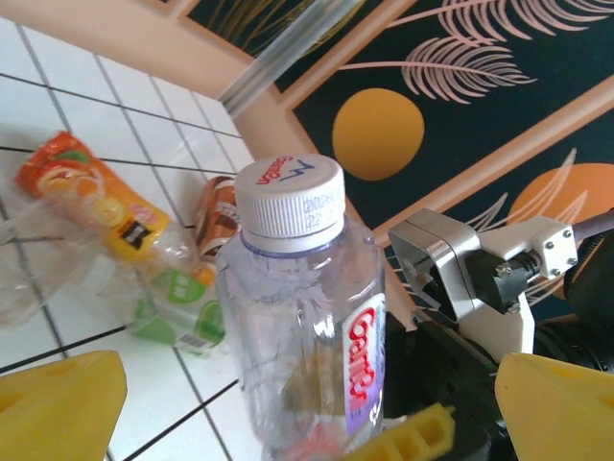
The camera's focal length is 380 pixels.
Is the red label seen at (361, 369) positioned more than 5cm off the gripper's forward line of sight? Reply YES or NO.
NO
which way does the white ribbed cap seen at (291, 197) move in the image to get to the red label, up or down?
down
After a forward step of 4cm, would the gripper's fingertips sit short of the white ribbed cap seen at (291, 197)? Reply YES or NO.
NO
